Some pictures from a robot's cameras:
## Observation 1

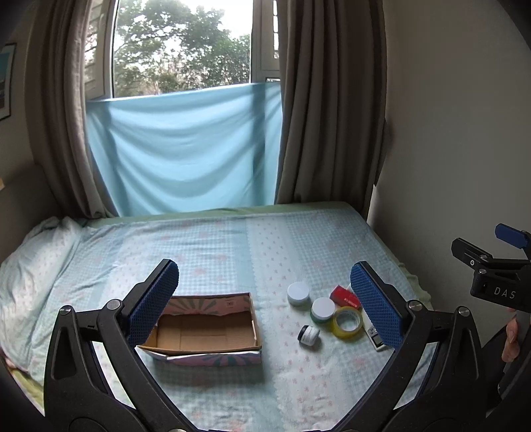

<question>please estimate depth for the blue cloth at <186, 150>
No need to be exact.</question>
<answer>approximately 109 cm</answer>
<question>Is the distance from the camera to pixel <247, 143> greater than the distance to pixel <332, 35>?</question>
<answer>yes</answer>
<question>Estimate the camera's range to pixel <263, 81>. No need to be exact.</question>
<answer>approximately 98 cm</answer>
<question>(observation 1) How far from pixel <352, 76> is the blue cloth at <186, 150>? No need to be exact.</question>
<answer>approximately 99 cm</answer>
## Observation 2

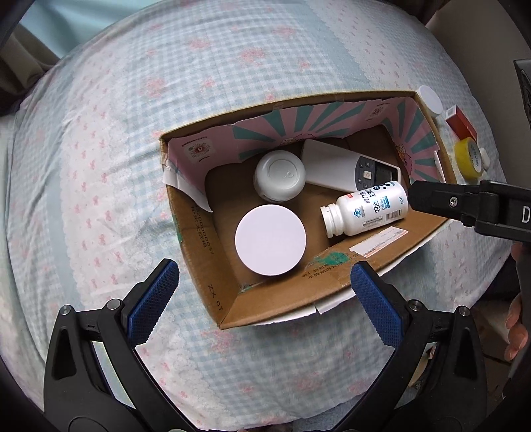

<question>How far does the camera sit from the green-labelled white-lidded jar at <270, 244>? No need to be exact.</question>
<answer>approximately 19 cm</answer>
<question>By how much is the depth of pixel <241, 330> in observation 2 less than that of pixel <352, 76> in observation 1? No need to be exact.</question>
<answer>59 cm</answer>
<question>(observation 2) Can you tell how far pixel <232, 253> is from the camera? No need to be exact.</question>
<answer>approximately 24 cm</answer>
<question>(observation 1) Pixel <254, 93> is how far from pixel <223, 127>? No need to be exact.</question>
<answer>approximately 26 cm</answer>
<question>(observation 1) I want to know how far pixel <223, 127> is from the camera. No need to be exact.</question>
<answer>approximately 107 cm</answer>
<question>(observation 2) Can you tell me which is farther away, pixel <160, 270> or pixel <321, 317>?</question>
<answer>pixel <321, 317></answer>
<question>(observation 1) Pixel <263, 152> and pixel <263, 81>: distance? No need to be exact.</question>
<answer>approximately 42 cm</answer>
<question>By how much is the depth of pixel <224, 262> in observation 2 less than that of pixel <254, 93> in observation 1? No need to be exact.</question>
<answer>78 cm</answer>
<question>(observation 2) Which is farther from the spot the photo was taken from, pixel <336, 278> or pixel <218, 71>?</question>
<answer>pixel <218, 71></answer>
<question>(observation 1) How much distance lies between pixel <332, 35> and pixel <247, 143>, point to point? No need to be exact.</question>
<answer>approximately 76 cm</answer>
